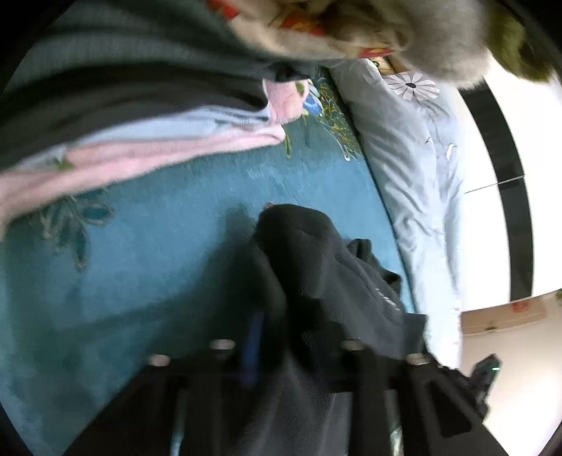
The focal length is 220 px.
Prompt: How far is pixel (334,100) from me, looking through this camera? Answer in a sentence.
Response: By my estimate, pixel (334,100) is 15.8 inches from the camera.

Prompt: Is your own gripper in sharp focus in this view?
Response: No, it's blurry

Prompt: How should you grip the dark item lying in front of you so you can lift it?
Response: Pinch a raised fold gently

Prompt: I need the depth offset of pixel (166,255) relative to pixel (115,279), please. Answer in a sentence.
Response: The offset in depth of pixel (166,255) relative to pixel (115,279) is 1.2 inches.

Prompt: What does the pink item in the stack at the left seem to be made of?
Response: It seems to be made of soft fabric.

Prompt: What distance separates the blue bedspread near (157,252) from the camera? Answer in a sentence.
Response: The blue bedspread near (157,252) appears at a camera distance of 5.5 inches.

